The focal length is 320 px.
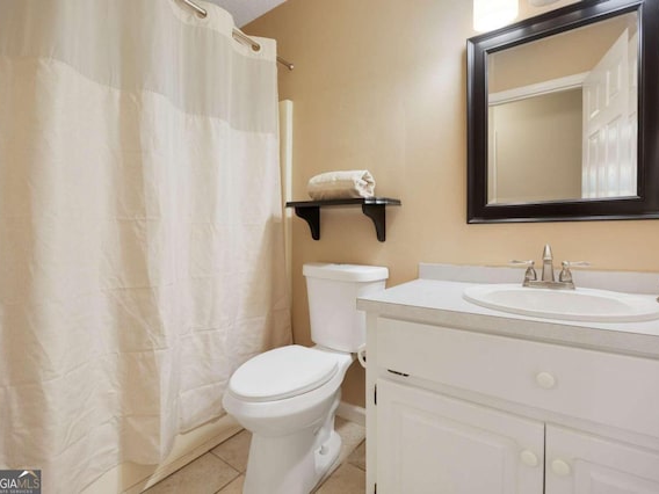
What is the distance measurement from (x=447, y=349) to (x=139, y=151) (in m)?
1.24

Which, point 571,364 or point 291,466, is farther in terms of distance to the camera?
point 291,466

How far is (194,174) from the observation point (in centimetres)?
145

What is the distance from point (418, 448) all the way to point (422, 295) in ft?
1.42

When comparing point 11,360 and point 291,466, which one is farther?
point 291,466

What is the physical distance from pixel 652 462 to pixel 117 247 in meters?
1.59

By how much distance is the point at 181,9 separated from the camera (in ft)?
4.60

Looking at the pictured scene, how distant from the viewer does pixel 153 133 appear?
1.22 metres

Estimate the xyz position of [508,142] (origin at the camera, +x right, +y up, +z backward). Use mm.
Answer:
(696, 407, -1232)

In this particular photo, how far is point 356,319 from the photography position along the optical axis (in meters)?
1.43

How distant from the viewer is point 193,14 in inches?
56.7

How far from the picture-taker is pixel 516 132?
122 centimetres

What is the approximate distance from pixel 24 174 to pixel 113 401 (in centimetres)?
82

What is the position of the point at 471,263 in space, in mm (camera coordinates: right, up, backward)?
(585, -69, -1309)

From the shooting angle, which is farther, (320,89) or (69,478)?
(320,89)

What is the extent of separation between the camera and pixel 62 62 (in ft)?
3.41

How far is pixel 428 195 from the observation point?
1.42 m

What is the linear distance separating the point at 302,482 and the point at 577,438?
0.95 metres

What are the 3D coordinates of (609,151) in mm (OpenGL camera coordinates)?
(946, 323, -1060)

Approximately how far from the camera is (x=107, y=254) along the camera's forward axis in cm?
119

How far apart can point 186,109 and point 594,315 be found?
5.25 feet

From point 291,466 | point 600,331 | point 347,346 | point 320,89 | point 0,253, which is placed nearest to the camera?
point 600,331

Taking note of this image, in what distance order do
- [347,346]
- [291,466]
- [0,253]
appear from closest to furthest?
[0,253] < [291,466] < [347,346]
